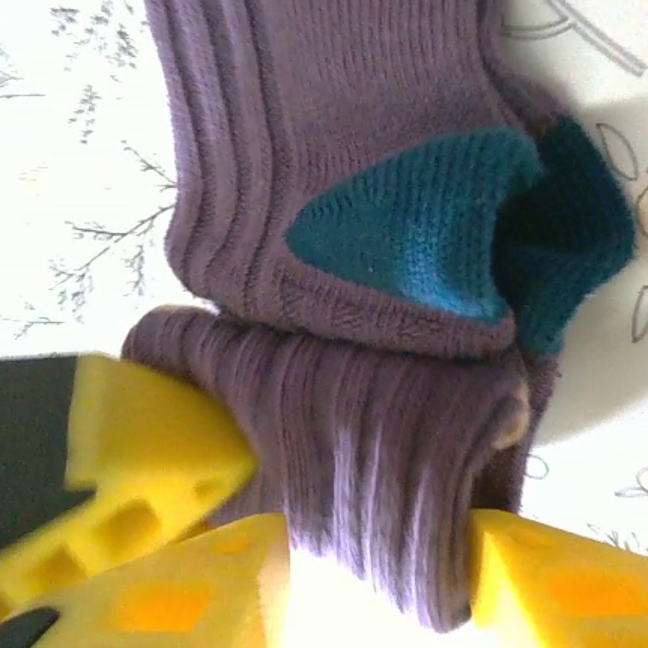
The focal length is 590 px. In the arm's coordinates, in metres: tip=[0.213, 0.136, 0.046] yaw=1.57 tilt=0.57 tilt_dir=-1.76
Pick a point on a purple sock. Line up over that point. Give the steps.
Purple sock: pixel (337, 181)
Spot straight below the gripper: (389, 526)
Gap right in the image ≈ -0.024 m
Gap up in the image ≈ 0.052 m
Image right, in the arm's axes = (cos(yaw), sin(yaw)) = (cos(1.57), sin(1.57)) = (0.001, 1.000)
Image up, in the arm's axes = (-sin(yaw), cos(yaw)) = (-1.000, 0.001)
Move = gap right × image right + gap up × image up = -0.024 × (0.001, 1.000) + 0.052 × (-1.000, 0.001) = (-0.052, -0.024) m
Goal = tip + move = (0.213, 0.136) + (-0.052, -0.024) = (0.161, 0.112) m
Length of the move = √((-0.052)² + (-0.024)²) = 0.057 m
Lined up before moving (within 0.02 m)? 0.057 ≥ 0.02, so no
